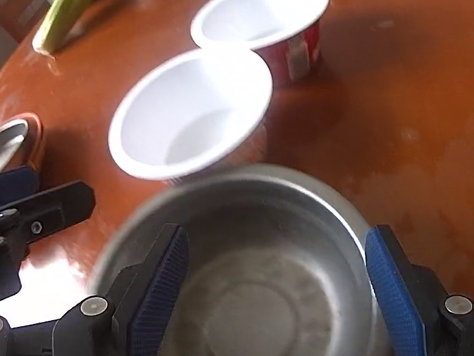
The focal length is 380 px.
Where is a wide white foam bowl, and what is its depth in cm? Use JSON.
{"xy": [201, 104], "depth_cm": 27.7}
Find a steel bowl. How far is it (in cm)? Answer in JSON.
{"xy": [275, 345], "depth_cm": 16.6}
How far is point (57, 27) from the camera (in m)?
0.476
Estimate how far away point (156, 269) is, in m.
0.093
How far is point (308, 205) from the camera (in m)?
0.176
